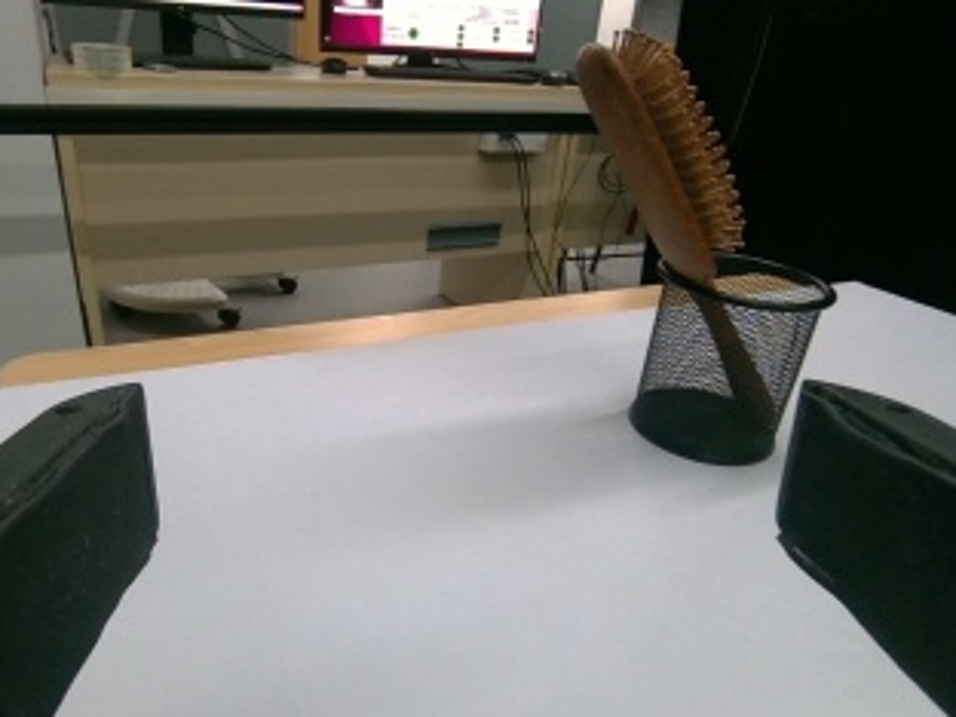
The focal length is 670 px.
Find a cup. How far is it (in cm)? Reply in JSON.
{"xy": [733, 323], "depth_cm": 33.6}
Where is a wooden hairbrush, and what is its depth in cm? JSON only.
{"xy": [641, 102], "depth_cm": 29.6}
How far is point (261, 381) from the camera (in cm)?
43.2
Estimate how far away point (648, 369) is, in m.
0.393
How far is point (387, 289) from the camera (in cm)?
243.0
